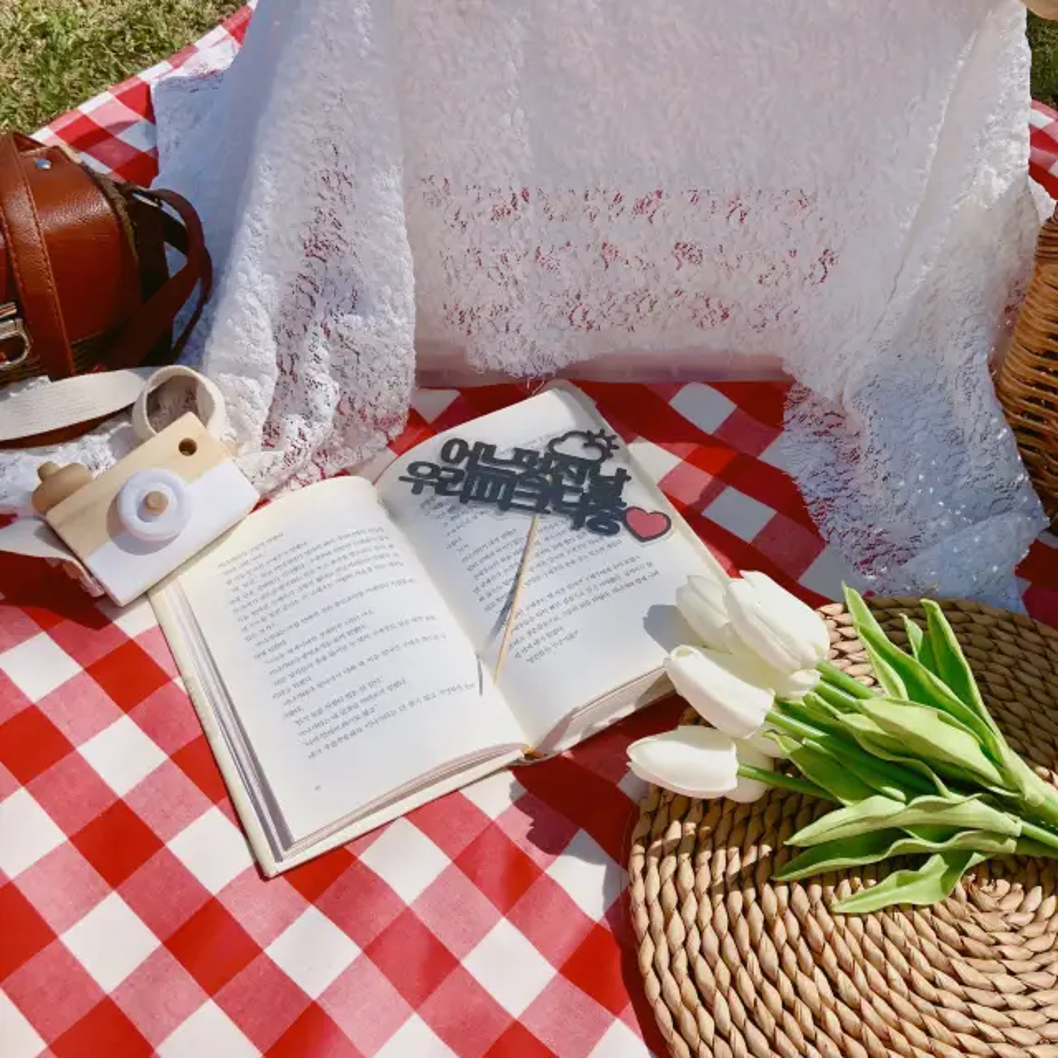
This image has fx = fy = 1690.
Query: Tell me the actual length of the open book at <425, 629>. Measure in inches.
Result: The object referred to as the open book at <425, 629> is roughly 10.3 in long.
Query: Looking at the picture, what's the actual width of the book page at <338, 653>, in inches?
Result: The estimated width of the book page at <338, 653> is 6.1 in.
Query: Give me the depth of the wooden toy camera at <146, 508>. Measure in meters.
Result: From the viewpoint of this photo, the wooden toy camera at <146, 508> is 0.868 m away.
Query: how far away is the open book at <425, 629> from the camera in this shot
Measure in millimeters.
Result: Measured from the camera, the open book at <425, 629> is 853 mm away.
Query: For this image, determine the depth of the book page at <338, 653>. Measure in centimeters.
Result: The estimated depth of the book page at <338, 653> from the camera is 84.9 cm.
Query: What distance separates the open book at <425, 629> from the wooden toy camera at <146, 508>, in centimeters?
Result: Between the open book at <425, 629> and the wooden toy camera at <146, 508>, the distance is 15.8 cm.
